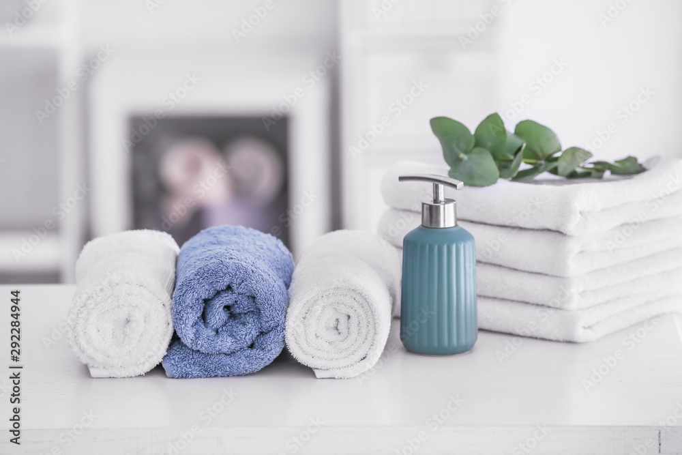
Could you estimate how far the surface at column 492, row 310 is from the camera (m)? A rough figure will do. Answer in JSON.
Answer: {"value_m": 1.17}
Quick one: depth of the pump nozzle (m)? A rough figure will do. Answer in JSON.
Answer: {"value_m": 1.10}
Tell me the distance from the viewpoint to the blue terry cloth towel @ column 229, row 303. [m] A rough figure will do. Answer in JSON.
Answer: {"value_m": 1.04}
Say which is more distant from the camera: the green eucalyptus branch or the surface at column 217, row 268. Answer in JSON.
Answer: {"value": "green eucalyptus branch"}
